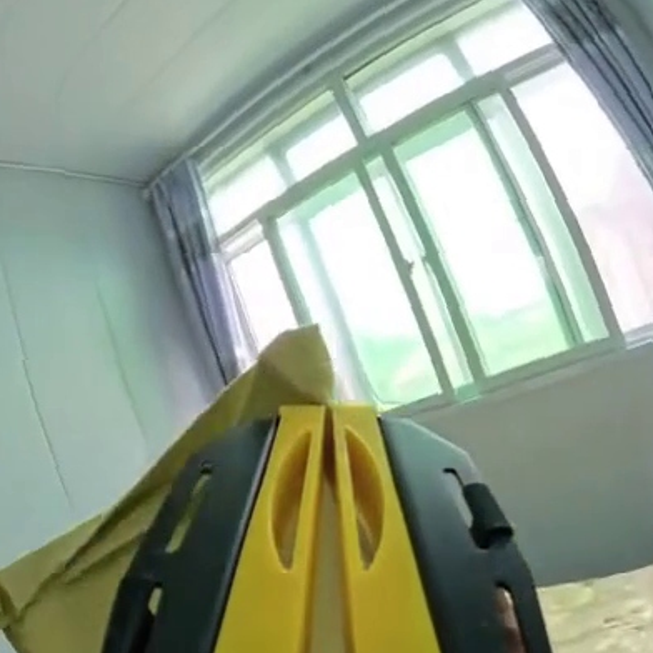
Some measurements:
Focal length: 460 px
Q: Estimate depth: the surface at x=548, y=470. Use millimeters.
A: 1847 millimeters.
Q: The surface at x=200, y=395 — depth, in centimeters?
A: 293.2 centimeters.
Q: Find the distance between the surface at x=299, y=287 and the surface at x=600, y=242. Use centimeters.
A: 165.9 centimeters.
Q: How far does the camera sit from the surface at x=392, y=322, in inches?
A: 96.4 inches.
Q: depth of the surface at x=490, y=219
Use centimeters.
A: 212.5 centimeters.
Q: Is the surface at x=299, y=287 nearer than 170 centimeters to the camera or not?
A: No.
